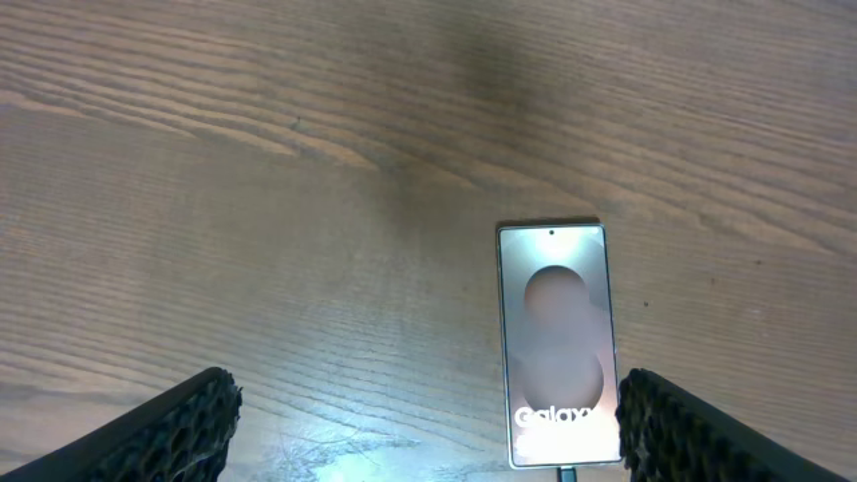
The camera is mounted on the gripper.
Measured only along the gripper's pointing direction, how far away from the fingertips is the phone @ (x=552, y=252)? Around 19.9cm.
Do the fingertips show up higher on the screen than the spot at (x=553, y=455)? Yes.
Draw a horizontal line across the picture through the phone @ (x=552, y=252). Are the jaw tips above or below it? Below.
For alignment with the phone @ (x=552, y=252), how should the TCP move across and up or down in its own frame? 8.4cm to the right; 6.8cm down.
